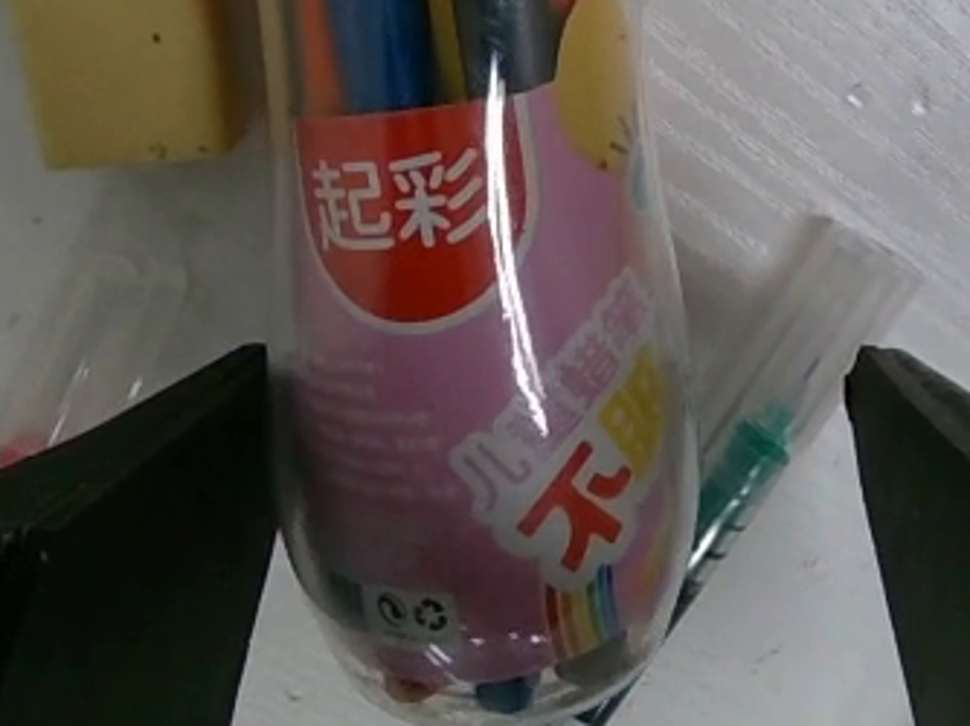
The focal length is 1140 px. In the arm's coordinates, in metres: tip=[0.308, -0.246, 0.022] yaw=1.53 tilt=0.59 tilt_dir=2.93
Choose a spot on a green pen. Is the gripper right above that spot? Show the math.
Green pen: at (849, 283)
Going straight down, the gripper lands at: (570, 363)
Error right in the image ≈ 0.039 m
Error up in the image ≈ 0.008 m
Image right, in the arm's axes = (cos(yaw), sin(yaw)) = (cos(1.53), sin(1.53)) = (0.041, 0.999)
Image up, in the arm's axes = (-sin(yaw), cos(yaw)) = (-0.999, 0.041)
Move = error right * image right + error up * image up = 0.039 * (0.041, 0.999) + 0.008 * (-0.999, 0.041) = (-0.006, 0.039) m
Goal = tip + move = (0.308, -0.246) + (-0.006, 0.039) = (0.302, -0.207) m
Distance to move = sqrt((-0.006)^2 + 0.039^2) = 0.039 m
Lined up (within 0.02 m)? 0.039 >= 0.02, so no
